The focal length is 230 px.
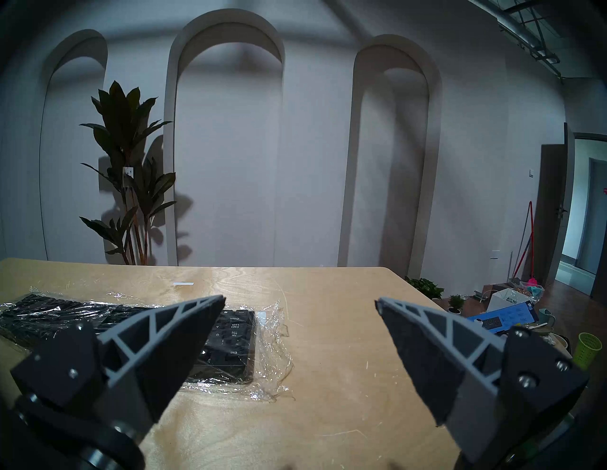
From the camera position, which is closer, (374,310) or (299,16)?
(374,310)

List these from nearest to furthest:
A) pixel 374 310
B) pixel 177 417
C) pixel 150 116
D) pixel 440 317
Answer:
1. pixel 440 317
2. pixel 177 417
3. pixel 374 310
4. pixel 150 116

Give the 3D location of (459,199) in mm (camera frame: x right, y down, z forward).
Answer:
(1491, -310, 2011)

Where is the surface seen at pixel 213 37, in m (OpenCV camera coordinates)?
(-0.668, -1.517, 1.539)

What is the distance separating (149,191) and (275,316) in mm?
1531

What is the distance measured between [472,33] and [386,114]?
130.5 cm

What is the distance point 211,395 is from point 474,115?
8.791 feet

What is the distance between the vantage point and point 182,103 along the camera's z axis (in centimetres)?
162.0

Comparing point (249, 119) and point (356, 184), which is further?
point (356, 184)

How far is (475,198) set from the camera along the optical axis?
6.704 ft

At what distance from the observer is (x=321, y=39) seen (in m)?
1.51

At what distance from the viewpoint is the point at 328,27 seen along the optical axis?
1.49 m

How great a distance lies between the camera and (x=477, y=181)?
6.585ft

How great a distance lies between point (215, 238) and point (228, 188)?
42.8 centimetres

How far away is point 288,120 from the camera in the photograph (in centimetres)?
161.0

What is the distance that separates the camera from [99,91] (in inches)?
40.44

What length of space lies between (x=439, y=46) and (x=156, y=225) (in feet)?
9.06

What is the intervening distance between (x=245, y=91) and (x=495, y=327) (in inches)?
91.06

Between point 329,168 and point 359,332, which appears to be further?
point 329,168

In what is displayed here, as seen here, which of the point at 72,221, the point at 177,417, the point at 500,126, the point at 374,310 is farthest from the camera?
the point at 500,126

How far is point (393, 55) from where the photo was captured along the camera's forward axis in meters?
1.79

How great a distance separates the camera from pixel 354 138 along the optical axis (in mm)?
1914

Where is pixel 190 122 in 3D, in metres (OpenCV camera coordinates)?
(-0.837, -0.841, 1.661)
